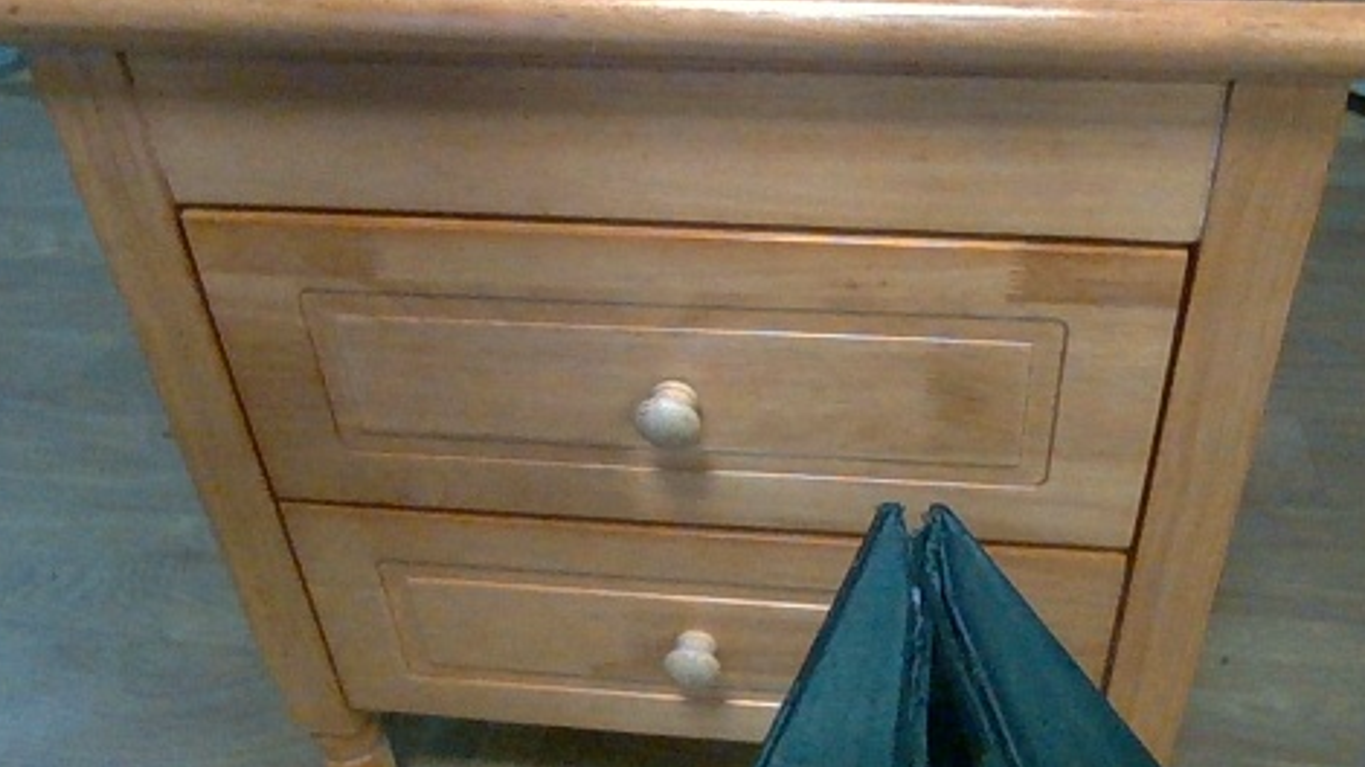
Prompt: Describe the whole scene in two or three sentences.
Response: A small, light brown wooden cabinet fills most of the view, with two closed drawers that each have a round knob and a plain panel above them. Dark green gripper fingers reach up from the bottom right, in front of the lower drawer. A greyish floor with a wood-grain look is visible on both sides.

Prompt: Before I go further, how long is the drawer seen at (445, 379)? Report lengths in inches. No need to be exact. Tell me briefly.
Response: The longest measurement of the drawer seen at (445, 379) is around 15 inches.

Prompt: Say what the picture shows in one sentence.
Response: A light wooden cabinet with closed drawers stands on a wood-look floor, with dark green gripper fingers in front of it.

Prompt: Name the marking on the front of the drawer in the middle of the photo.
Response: A grooved rectangular outline

